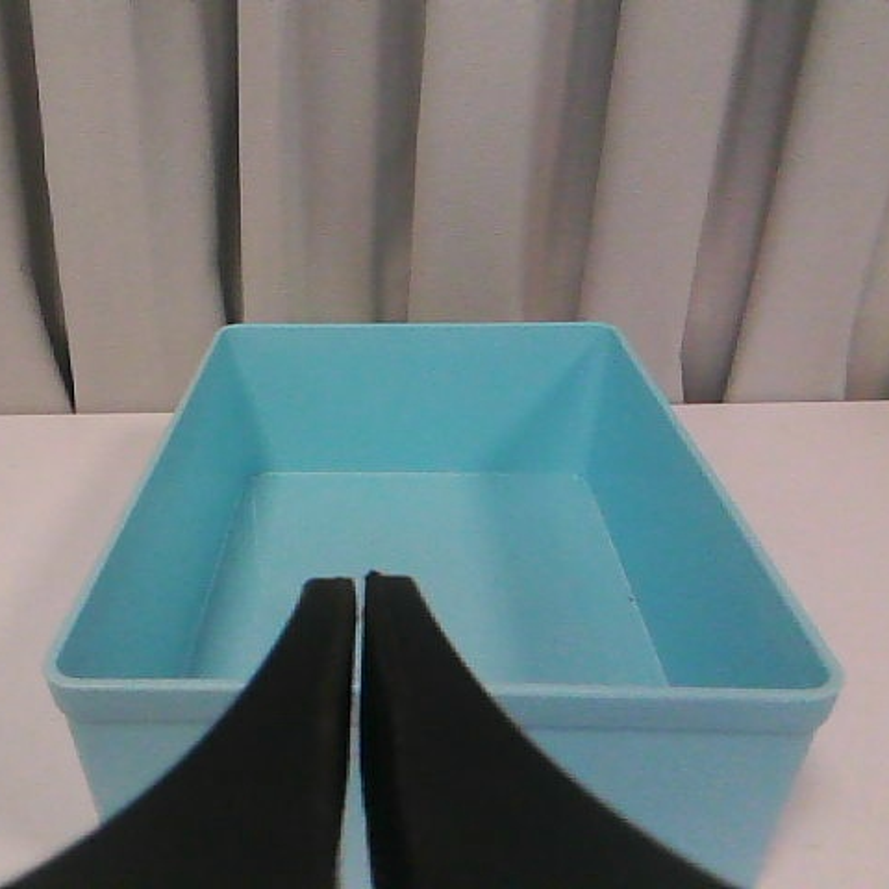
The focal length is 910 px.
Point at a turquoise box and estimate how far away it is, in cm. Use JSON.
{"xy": [417, 397], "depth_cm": 56.2}
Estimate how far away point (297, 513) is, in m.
0.55
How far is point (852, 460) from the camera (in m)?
0.61
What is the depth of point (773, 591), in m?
0.31
